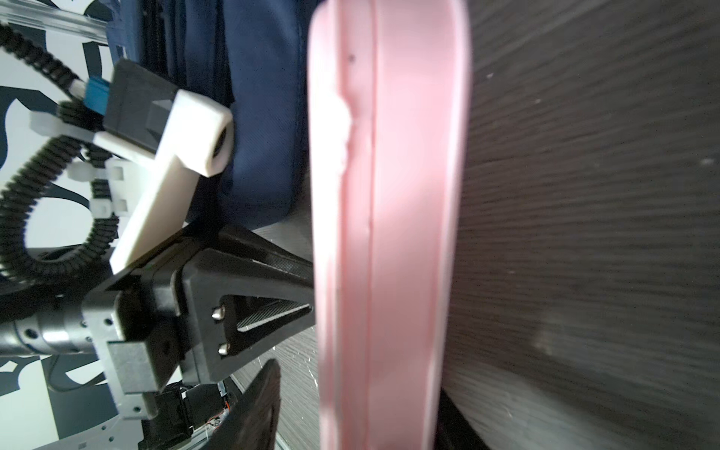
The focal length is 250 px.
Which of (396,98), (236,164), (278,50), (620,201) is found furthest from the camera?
(236,164)

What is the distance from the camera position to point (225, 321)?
136 mm

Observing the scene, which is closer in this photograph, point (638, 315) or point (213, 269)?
point (638, 315)

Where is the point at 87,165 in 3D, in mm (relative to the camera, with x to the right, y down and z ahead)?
(-135, -30, 132)

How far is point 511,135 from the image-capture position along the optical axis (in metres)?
0.084

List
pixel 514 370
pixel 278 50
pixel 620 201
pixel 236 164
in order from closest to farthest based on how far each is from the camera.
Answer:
pixel 620 201
pixel 514 370
pixel 278 50
pixel 236 164

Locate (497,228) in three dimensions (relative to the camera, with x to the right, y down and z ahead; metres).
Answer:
(0.055, 0.001, 0.091)

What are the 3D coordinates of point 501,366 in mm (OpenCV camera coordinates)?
(61, 51, 98)

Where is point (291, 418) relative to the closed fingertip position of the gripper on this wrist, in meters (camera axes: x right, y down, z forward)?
(-0.058, 0.145, 0.179)

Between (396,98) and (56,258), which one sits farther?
(56,258)

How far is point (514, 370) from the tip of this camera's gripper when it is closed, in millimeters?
64

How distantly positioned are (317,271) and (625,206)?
3.26 inches

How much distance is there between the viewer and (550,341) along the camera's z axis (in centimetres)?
8.5

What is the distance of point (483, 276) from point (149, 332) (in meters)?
0.147

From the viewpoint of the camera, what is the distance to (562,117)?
0.074m

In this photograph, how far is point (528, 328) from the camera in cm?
8.9

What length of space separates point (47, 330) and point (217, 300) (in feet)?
0.325

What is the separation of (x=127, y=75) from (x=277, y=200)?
91mm

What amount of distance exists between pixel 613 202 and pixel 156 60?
0.691ft

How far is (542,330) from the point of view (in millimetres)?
86

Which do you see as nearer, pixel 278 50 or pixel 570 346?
pixel 570 346

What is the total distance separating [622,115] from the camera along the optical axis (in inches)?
2.56

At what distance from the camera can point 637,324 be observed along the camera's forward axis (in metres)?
0.069

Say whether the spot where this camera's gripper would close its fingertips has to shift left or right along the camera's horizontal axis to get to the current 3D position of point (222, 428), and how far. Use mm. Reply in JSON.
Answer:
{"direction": "left", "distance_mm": 31}

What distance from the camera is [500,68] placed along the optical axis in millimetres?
83

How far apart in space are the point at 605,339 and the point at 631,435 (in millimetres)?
26

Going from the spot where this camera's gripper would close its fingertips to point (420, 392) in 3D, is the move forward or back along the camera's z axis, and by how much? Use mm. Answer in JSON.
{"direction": "back", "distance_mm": 38}
